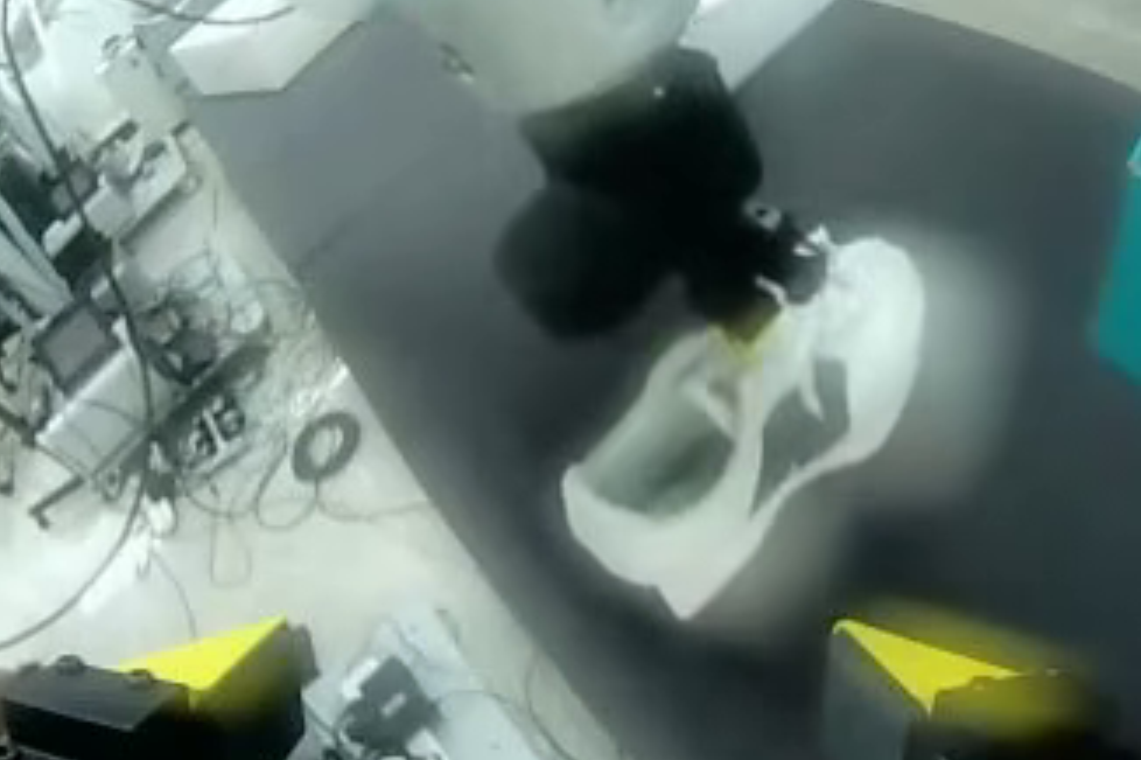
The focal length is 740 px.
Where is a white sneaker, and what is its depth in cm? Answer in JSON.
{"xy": [729, 429], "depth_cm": 39.5}
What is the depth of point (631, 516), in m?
0.382
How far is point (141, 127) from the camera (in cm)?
371.7
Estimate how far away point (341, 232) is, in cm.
82.3
